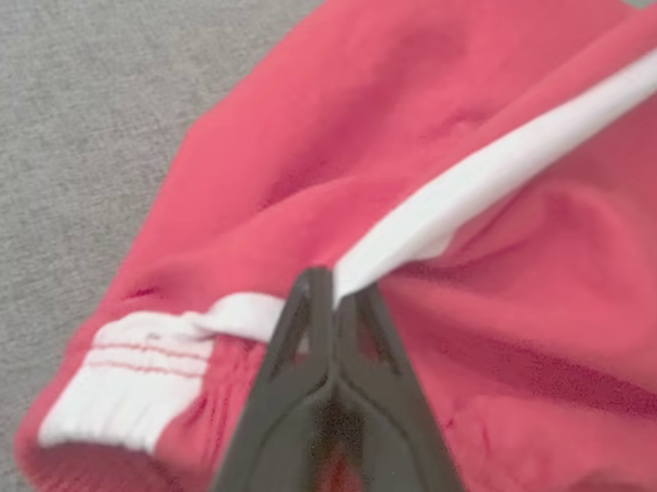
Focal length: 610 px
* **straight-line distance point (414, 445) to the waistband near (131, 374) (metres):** 0.054
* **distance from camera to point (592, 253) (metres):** 0.122
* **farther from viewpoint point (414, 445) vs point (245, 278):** point (245, 278)
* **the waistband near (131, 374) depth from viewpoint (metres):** 0.102
